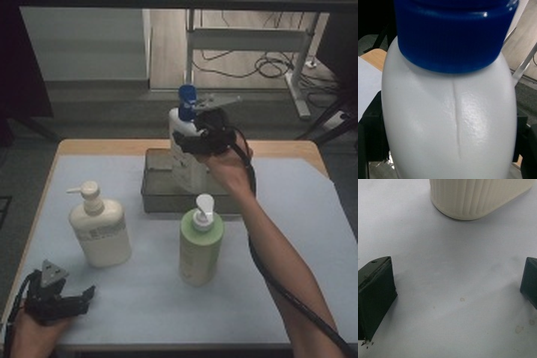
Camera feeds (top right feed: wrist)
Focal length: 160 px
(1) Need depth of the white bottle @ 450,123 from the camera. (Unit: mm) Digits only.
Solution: 63
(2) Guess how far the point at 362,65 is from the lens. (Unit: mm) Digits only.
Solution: 422
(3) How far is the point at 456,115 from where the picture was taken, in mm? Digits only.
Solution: 65
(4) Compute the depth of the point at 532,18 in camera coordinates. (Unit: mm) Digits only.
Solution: 2509
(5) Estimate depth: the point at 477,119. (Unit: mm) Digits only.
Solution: 67
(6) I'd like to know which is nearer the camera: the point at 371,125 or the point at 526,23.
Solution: point at 371,125
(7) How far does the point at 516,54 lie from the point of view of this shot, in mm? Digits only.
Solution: 1806
